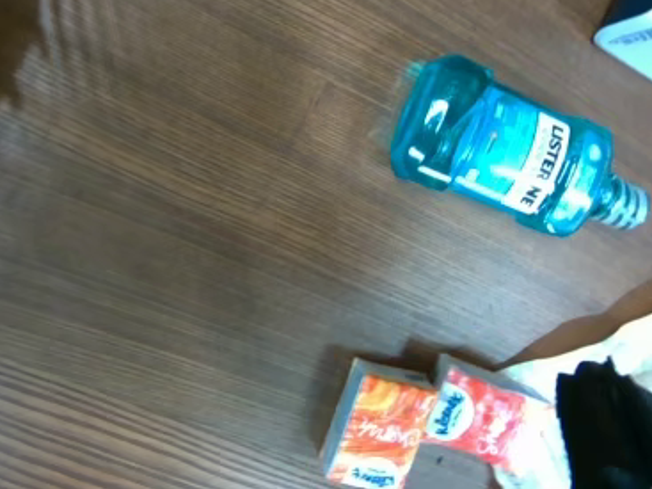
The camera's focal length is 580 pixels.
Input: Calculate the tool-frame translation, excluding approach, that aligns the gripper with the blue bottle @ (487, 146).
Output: 11.9 cm right, 4.8 cm down
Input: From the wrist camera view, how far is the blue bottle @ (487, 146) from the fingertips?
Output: 26.6 cm
